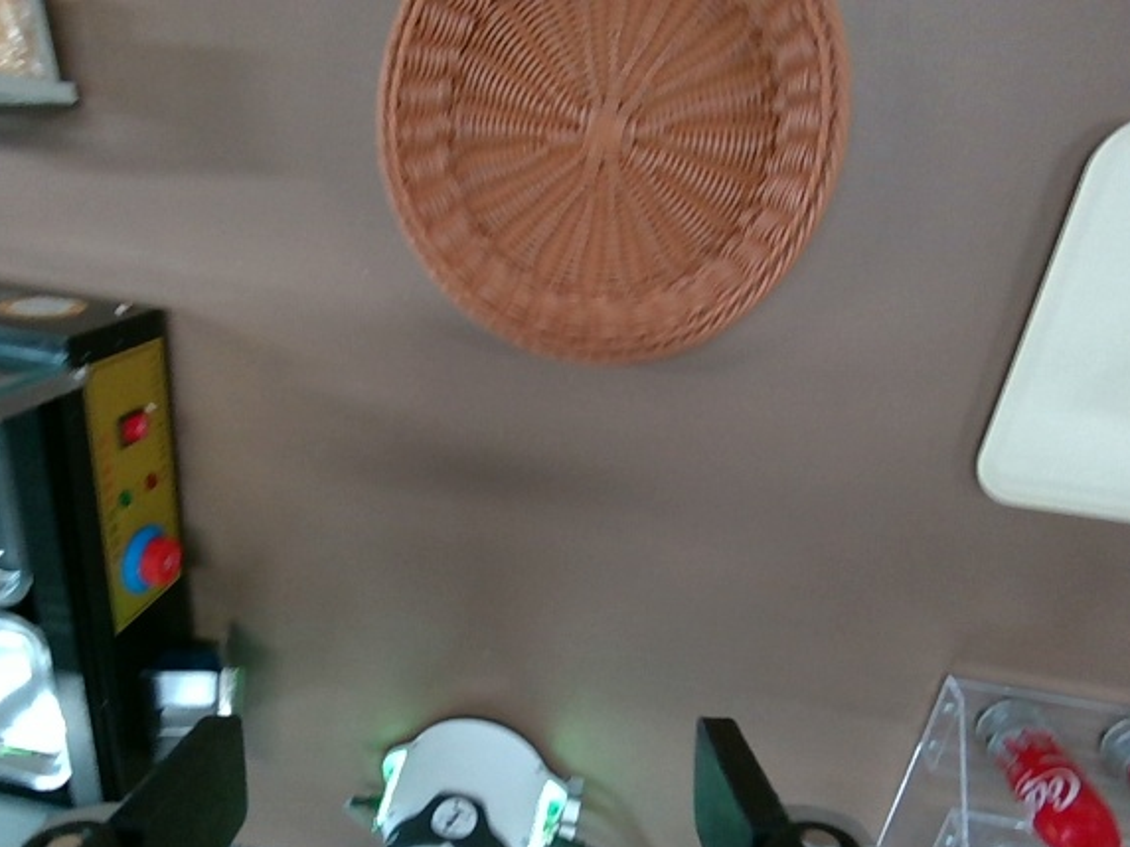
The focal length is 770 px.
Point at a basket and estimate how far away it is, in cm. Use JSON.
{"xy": [611, 166], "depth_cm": 52.7}
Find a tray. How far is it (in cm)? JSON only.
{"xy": [1093, 376], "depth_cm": 54.0}
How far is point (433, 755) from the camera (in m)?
0.72
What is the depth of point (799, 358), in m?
0.57
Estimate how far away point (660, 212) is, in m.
0.53
